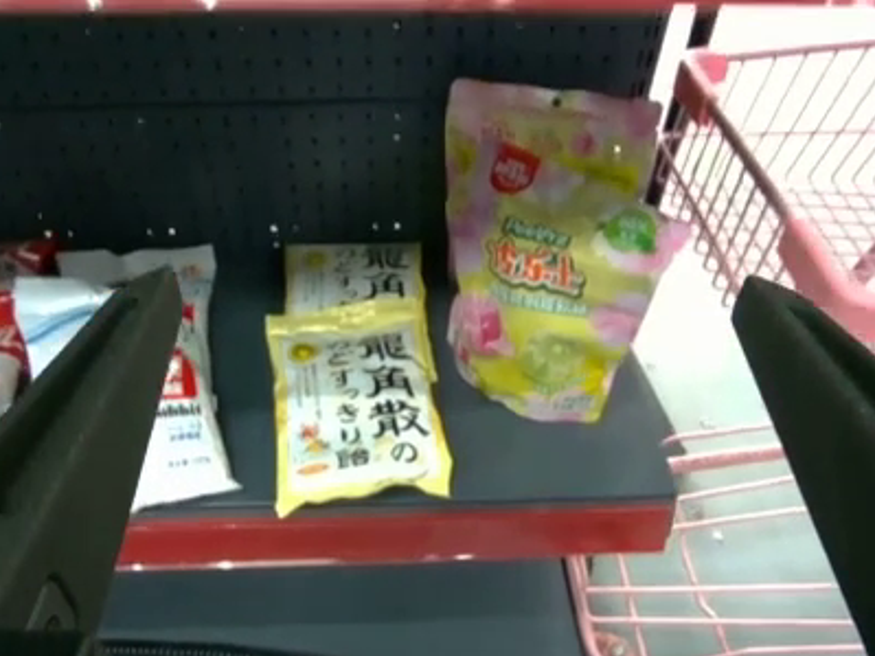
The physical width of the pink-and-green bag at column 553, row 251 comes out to 0.168 meters.
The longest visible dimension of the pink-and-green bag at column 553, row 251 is 0.257 meters.
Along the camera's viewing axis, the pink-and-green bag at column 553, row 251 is 0.497 meters out.
